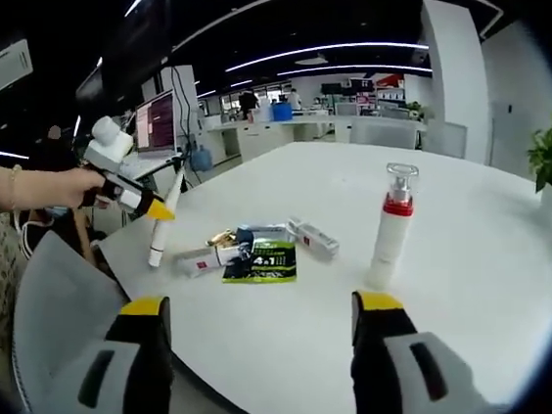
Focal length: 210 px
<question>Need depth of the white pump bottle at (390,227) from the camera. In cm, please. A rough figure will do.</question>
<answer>The depth is 21 centimetres.</answer>
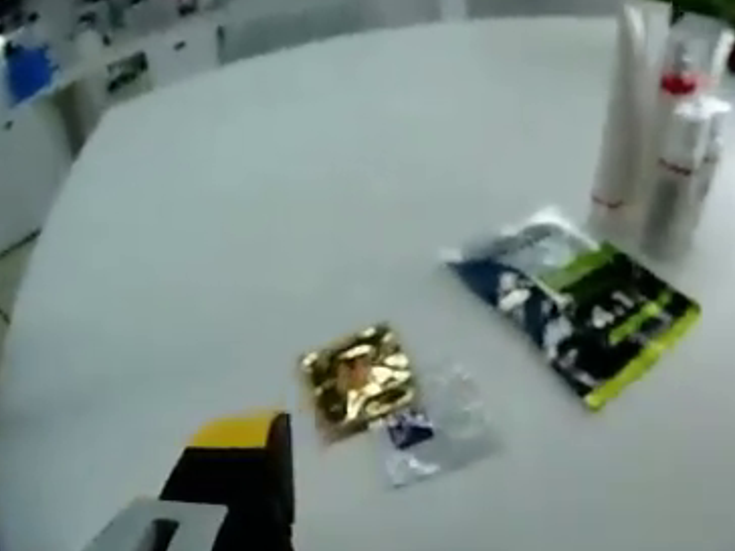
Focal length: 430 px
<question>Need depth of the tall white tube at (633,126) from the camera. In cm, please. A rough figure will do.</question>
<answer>The depth is 24 centimetres.</answer>
